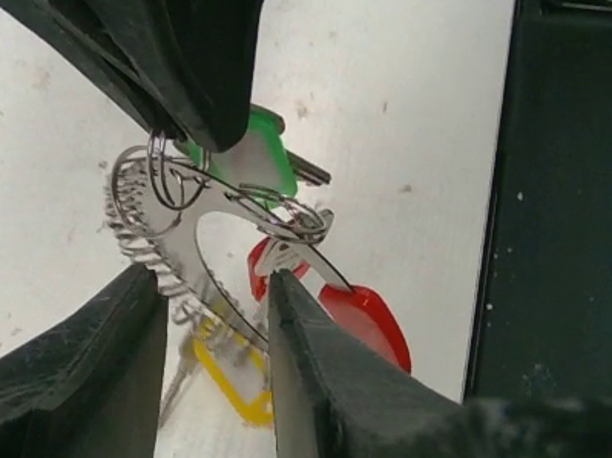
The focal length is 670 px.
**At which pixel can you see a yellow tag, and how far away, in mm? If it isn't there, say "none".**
<232, 388>, 283 millimetres

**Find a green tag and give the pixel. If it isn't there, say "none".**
<261, 158>

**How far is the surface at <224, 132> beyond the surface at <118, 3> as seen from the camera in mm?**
42 millimetres

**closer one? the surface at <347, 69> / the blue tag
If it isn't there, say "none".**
none

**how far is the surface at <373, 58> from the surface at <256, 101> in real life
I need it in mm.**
68 millimetres

